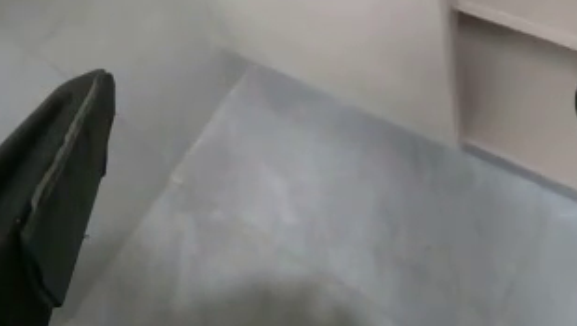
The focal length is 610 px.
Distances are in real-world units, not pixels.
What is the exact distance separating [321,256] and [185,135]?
0.309m

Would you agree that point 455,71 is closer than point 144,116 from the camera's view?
Yes

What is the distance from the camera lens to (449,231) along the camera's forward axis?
88.9cm

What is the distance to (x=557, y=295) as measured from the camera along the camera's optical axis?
2.673 feet

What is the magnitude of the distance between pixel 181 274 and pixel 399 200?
359 millimetres

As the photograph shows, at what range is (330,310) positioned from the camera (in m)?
0.899

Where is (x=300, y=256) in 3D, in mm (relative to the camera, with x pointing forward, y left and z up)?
(944, -19, -137)

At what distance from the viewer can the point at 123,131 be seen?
915 millimetres

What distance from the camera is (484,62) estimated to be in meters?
0.817

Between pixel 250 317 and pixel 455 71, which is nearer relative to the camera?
pixel 455 71

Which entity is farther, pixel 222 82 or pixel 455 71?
pixel 222 82

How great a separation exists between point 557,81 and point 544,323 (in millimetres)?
312

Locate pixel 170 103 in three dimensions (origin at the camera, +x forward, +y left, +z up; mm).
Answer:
(973, 185, 95)

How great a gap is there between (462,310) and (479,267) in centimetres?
6.3

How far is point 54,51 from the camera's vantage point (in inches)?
29.73

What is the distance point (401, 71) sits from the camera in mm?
712

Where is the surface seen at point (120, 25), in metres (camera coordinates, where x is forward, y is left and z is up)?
(0.816, 0.224, 0.185)

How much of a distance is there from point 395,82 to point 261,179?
0.342 meters

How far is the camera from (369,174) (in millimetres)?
961

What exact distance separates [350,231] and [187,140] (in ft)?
1.050

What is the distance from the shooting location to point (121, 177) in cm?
96.2
